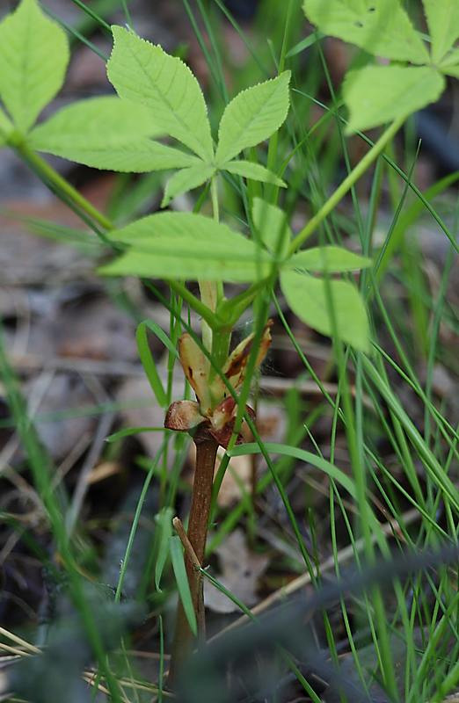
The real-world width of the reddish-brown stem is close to 0.6 centimeters.
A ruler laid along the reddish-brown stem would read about 8.2 centimeters.
